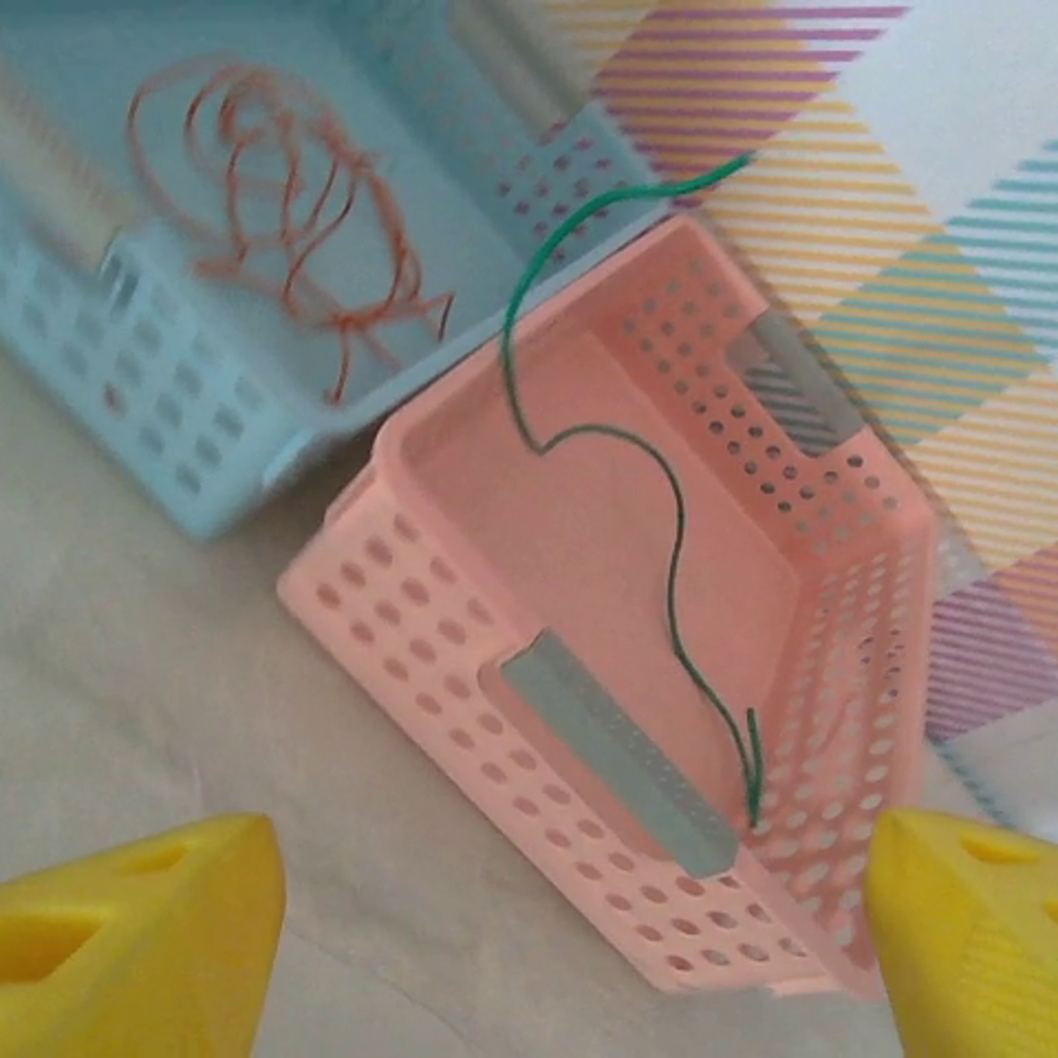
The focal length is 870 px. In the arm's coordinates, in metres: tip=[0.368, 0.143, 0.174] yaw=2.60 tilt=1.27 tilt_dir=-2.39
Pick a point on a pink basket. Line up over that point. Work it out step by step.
Pink basket: pixel (428, 651)
Where the gripper would land: below the image
Error right in the image ≈ 0.046 m
Error up in the image ≈ 0.101 m
Image right, in the arm's axes = (cos(yaw), sin(yaw)) = (cos(2.60), sin(2.60)) = (-0.857, 0.516)
Image up, in the arm's axes = (-sin(yaw), cos(yaw)) = (-0.516, -0.857)
Move = error right × image right + error up × image up = 0.046 × (-0.857, 0.516) + 0.101 × (-0.516, -0.857) = (-0.092, -0.063) m
New position = tip + move = (0.368, 0.143) + (-0.092, -0.063) = (0.276, 0.080) m
Distance to move = √((-0.092)² + (-0.063)²) = 0.112 m
Lined up before moving (within 0.02 m)? 0.112 ≥ 0.02, so no
